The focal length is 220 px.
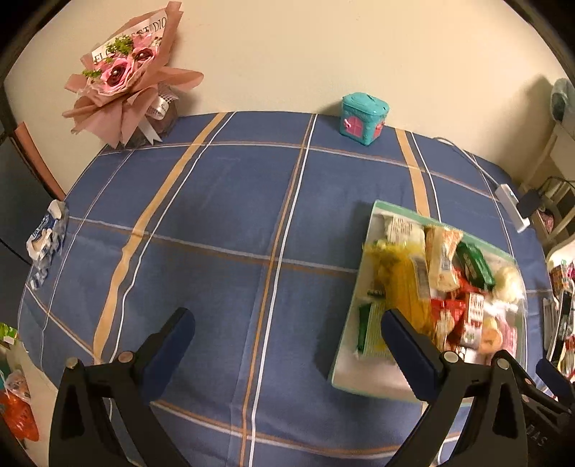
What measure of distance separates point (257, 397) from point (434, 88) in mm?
636

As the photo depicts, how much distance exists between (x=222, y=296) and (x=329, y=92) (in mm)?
464

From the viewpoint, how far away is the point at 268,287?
250 millimetres

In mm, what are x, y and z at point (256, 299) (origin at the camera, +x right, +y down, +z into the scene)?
(-34, 59, 244)

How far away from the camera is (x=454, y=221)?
28.8 centimetres

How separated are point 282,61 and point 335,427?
0.618 metres

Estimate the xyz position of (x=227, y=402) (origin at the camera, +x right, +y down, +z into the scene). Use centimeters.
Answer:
(-6.1, 16.3, 18.4)

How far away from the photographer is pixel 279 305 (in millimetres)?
239

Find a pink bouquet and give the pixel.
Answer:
(122, 79)

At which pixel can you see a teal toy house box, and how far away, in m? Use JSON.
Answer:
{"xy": [363, 119], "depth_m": 0.336}

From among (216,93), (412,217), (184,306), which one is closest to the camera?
(184,306)

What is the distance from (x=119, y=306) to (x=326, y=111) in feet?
1.827

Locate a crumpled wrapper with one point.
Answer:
(47, 237)

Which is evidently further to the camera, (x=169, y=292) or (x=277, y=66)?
(x=277, y=66)

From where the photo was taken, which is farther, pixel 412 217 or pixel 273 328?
pixel 412 217

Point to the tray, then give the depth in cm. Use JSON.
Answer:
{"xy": [354, 372], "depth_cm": 19.7}

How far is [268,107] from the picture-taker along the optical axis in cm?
45.6

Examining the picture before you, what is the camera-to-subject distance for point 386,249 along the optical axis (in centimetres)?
20.5

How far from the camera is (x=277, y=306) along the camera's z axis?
0.782ft

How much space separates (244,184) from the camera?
1.087 feet

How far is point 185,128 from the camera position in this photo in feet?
1.473
